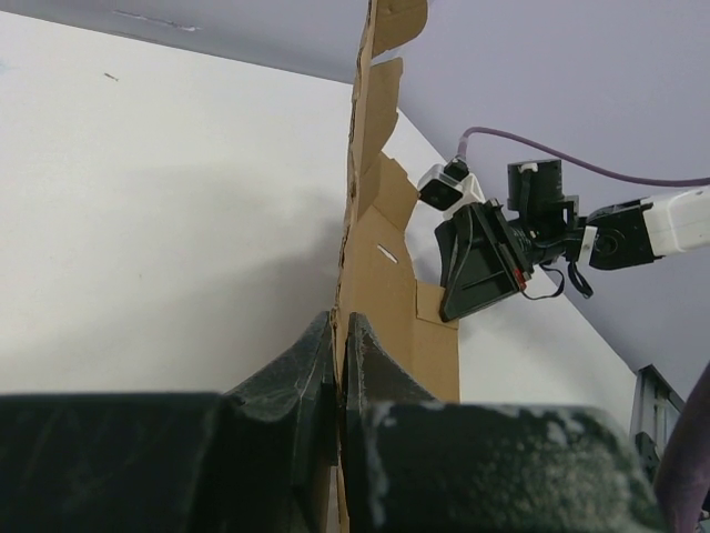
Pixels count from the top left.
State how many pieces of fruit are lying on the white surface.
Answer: There are no pieces of fruit on the white surface.
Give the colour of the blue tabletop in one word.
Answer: White
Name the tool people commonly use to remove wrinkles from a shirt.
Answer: an iron
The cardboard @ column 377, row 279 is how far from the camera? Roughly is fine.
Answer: about 37 cm
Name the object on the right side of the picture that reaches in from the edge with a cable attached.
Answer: a robot arm with a gripper
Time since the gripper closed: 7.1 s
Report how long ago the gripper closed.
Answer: 7.1 seconds
